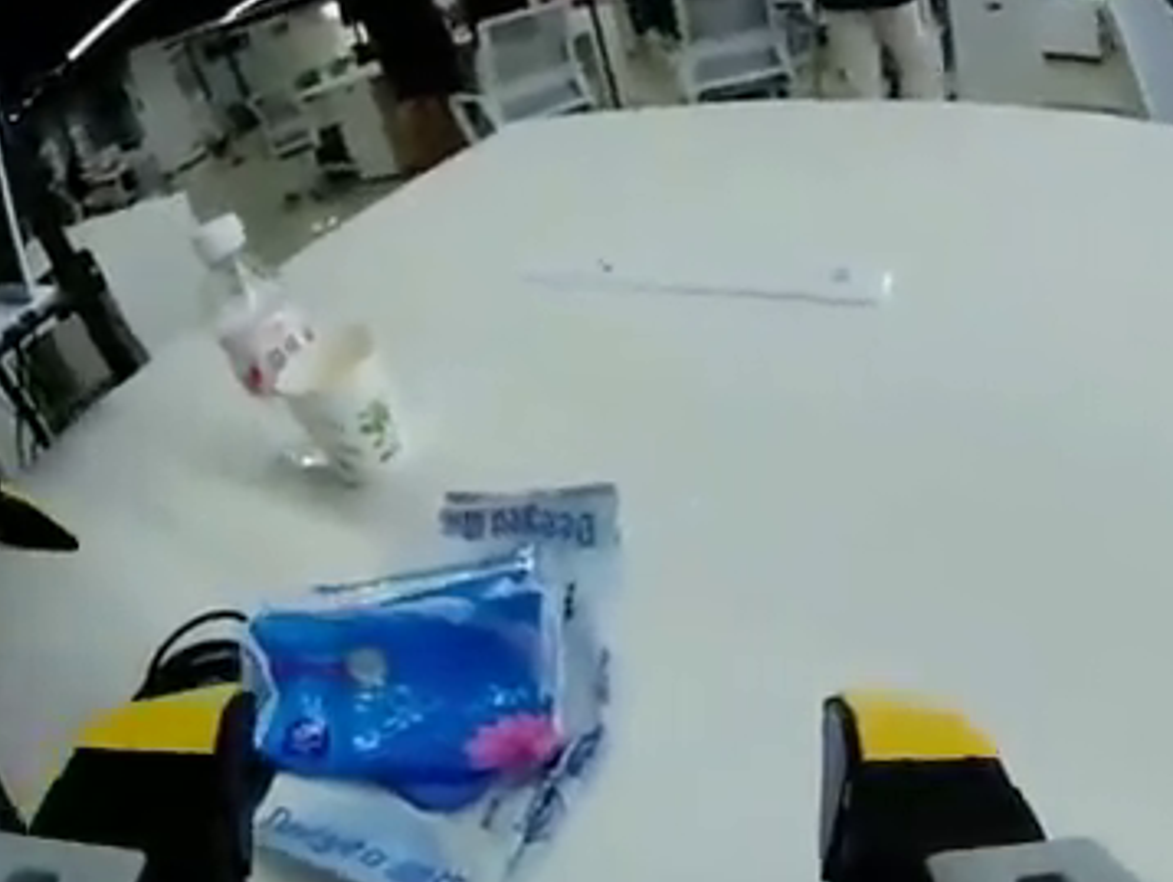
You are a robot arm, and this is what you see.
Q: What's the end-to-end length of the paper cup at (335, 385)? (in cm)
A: 8.7
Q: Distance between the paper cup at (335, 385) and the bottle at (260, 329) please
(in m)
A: 0.073
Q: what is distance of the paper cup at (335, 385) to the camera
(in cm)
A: 38.3
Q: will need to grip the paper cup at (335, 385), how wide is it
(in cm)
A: 5.8
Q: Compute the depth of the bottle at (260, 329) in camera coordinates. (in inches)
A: 16.1
